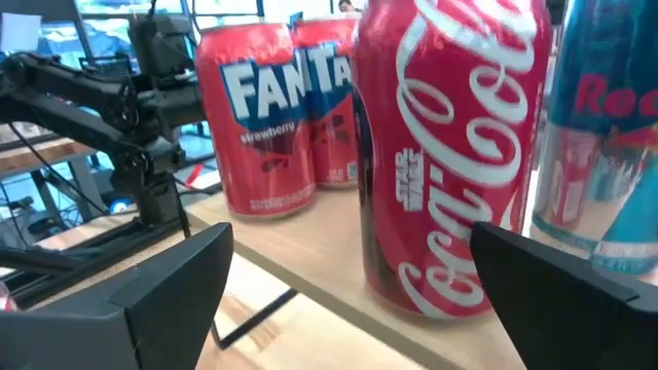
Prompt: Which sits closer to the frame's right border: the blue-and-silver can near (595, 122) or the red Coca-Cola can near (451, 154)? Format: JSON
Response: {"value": "the blue-and-silver can"}

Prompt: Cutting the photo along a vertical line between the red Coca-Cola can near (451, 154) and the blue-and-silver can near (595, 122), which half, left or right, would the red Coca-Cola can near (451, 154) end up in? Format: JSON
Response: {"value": "left"}

